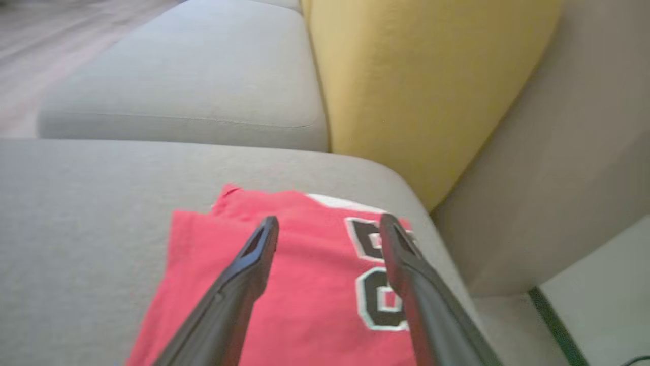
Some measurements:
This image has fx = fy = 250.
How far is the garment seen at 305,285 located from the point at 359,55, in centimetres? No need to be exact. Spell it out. forty-one centimetres
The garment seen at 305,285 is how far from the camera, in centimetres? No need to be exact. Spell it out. eighteen centimetres
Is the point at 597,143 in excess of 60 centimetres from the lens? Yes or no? no
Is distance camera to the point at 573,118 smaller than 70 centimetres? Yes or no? yes
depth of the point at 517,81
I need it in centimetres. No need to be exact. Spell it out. forty centimetres
